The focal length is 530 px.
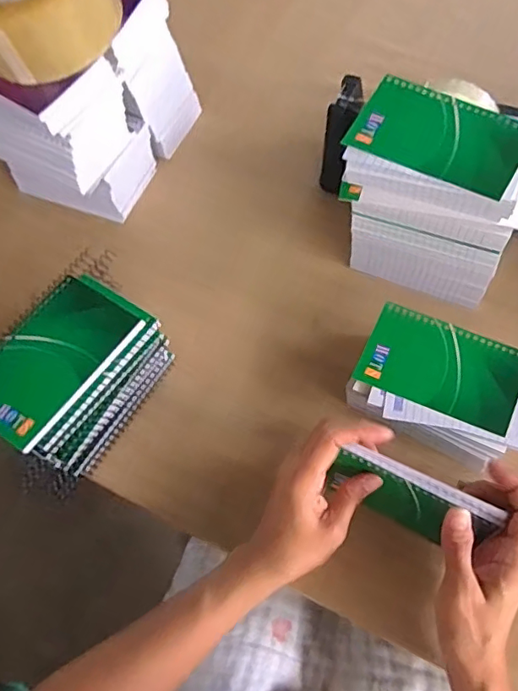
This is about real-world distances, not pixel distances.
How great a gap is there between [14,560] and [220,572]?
4.309 feet

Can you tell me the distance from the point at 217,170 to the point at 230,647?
52.7cm

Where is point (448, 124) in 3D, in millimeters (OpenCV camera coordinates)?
(148, -169, 422)

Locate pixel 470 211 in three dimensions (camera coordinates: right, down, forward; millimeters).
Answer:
(163, -102, 408)

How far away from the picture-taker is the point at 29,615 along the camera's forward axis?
1.425m

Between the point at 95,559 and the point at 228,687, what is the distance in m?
1.140

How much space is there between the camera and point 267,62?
2.362 feet

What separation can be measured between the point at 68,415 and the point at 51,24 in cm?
32.1

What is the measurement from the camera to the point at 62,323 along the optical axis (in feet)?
1.466

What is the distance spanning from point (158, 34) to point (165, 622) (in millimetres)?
538

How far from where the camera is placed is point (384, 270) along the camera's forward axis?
0.517m

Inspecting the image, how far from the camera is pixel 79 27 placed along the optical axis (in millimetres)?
493

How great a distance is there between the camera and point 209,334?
0.530 m

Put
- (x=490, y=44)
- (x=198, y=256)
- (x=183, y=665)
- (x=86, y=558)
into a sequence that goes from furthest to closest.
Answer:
(x=86, y=558)
(x=490, y=44)
(x=198, y=256)
(x=183, y=665)

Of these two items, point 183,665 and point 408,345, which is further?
point 408,345

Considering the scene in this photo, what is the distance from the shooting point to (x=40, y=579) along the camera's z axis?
1.467 m

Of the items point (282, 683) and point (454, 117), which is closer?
point (454, 117)

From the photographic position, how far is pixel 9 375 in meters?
0.432

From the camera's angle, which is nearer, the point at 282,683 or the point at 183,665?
the point at 183,665

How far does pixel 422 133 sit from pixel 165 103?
1.053ft

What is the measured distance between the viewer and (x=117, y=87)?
54.8 cm

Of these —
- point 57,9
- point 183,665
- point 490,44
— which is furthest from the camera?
point 490,44

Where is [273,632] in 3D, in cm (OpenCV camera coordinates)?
(1.5, 31.7, 55.1)
